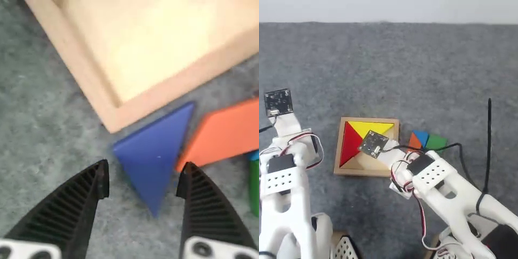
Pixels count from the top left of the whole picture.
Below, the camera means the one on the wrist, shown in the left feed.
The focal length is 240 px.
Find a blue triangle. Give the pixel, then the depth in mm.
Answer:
(157, 156), 128 mm

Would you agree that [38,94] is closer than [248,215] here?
Yes

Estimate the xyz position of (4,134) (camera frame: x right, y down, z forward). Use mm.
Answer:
(-66, 3, 128)

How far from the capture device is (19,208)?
0.461ft

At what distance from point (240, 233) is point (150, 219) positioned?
0.075 metres

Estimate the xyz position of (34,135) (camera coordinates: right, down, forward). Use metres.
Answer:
(-0.050, 0.003, 0.129)

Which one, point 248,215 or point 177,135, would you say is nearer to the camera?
point 177,135

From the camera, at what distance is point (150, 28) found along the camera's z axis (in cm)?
11.7

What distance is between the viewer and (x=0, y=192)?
137 mm

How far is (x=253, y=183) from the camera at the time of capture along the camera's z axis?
0.462ft

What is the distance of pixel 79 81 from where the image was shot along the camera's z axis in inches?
4.51

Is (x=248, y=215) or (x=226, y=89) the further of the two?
(x=248, y=215)

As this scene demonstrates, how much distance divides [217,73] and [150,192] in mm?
71

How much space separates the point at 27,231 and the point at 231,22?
12.4 cm

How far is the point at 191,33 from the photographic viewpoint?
0.389 feet

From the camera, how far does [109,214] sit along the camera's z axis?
0.480 ft

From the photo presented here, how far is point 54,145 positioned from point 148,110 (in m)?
0.054

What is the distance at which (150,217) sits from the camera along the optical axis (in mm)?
149
